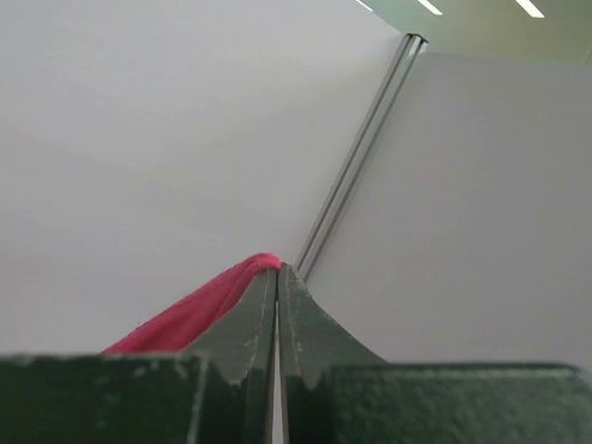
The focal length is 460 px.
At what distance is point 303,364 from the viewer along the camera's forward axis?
73 millimetres

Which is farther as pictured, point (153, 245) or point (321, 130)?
point (321, 130)

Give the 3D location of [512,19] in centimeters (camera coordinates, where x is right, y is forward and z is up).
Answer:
(104.9, 225.6, 98.4)

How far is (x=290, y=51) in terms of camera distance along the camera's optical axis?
697 millimetres

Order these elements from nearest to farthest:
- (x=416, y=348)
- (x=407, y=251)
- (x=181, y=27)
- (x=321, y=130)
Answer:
1. (x=181, y=27)
2. (x=416, y=348)
3. (x=407, y=251)
4. (x=321, y=130)

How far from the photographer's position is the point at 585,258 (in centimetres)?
53.3

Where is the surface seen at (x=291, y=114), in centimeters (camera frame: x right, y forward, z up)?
(-0.7, 73.5, 17.1)

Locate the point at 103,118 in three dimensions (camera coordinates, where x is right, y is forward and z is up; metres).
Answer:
(-0.256, 0.604, 0.137)

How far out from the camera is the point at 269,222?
2.593 ft

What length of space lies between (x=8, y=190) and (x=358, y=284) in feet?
1.730

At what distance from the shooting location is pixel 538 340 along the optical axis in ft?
1.789

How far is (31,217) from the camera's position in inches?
23.74

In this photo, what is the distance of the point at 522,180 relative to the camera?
23.87 inches

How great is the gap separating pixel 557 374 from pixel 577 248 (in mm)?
594

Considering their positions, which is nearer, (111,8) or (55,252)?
(111,8)

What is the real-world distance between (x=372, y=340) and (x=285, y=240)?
22.7 centimetres

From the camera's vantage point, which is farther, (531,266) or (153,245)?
(153,245)

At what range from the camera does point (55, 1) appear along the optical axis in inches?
20.94

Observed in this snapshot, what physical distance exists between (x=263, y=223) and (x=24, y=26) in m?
0.436

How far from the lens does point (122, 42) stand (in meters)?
0.582

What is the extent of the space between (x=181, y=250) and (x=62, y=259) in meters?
0.174

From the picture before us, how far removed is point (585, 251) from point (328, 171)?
407 millimetres

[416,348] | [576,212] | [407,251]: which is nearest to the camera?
[576,212]
